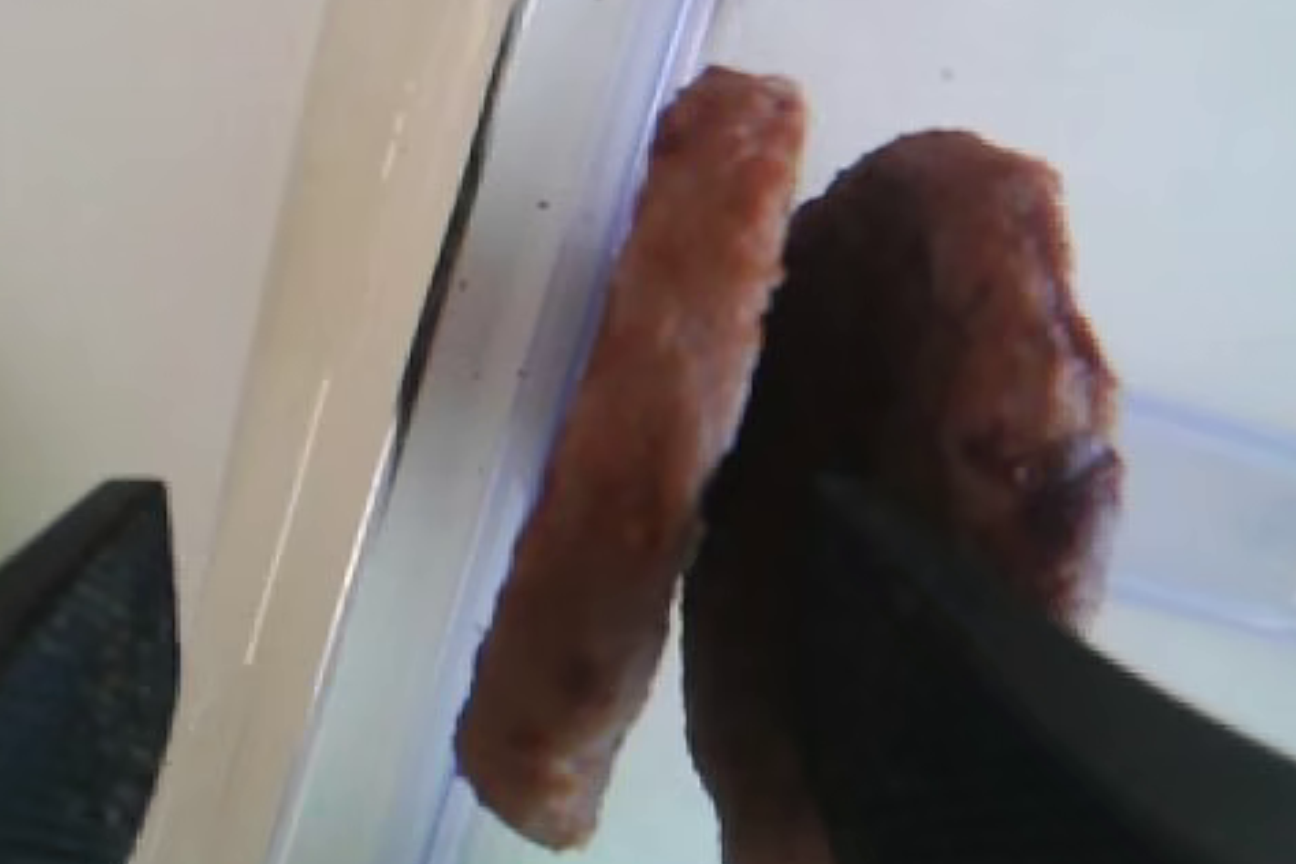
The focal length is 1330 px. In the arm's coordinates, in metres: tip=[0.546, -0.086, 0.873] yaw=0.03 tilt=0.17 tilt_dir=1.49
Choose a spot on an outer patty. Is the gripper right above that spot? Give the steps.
Outer patty: at (583, 608)
Going straight down, the gripper lands at: (481, 566)
Offset right in the picture ≈ 0.009 m
Offset up in the picture ≈ -0.001 m
Picture right, in the arm's axes = (cos(yaw), sin(yaw)) = (cos(0.03), sin(0.03)) = (1.000, 0.030)
Picture up, in the arm's axes = (-sin(yaw), cos(yaw)) = (-0.030, 1.000)
Move = offset right · picture right + offset up · picture up = 0.009 · (1.000, 0.030) + (-0.001) · (-0.030, 1.000) = (0.009, -0.001) m
New position = tip + move = (0.546, -0.086) + (0.009, -0.001) = (0.555, -0.087) m
Length of the move = √(0.009² + (-0.001)²) = 0.009 m
Lined up (within 0.02 m)? 0.009 < 0.02, so yes
